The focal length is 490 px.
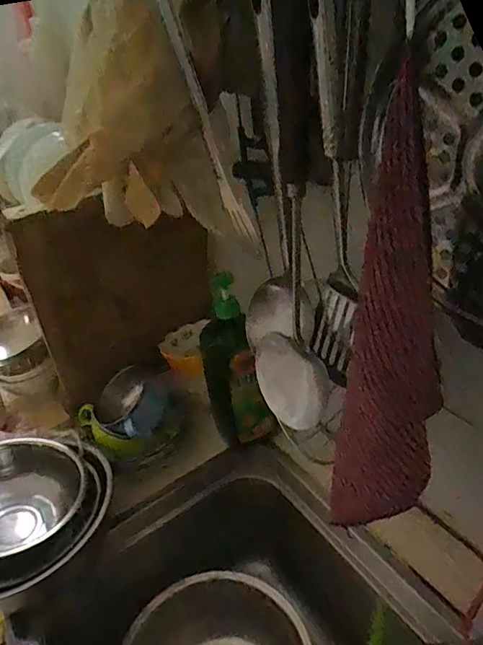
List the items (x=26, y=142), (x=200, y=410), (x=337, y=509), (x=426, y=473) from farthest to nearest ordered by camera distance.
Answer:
1. (x=26, y=142)
2. (x=200, y=410)
3. (x=337, y=509)
4. (x=426, y=473)

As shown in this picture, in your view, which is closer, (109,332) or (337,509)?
(337,509)

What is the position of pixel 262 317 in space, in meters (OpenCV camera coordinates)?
(0.023, -0.006, 0.521)

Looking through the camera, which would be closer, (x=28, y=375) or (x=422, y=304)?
(x=422, y=304)

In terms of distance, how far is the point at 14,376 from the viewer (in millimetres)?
826

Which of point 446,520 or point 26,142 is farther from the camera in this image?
point 26,142

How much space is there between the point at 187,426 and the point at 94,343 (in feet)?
0.72

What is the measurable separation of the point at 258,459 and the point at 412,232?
534 mm

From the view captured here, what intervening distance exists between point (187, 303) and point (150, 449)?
9.81 inches

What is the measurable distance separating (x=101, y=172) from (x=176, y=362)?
0.36 meters

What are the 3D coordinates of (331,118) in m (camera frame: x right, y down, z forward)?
(0.064, -0.143, 0.345)

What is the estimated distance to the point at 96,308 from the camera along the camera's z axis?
0.77m

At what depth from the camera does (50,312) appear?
75.2 cm

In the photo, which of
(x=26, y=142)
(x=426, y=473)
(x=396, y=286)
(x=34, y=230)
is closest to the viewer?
(x=396, y=286)

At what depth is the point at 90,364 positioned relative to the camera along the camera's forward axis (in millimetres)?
865

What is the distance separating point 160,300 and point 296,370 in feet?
1.07

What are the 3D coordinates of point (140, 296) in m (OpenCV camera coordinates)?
(-0.159, -0.041, 0.773)

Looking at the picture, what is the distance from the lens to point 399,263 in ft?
1.07

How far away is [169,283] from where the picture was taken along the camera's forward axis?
0.78m

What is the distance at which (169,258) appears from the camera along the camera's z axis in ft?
2.42

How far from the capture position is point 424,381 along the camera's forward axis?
381 millimetres

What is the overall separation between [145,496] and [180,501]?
5.3 cm

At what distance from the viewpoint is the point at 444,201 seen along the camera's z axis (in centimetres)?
36.8
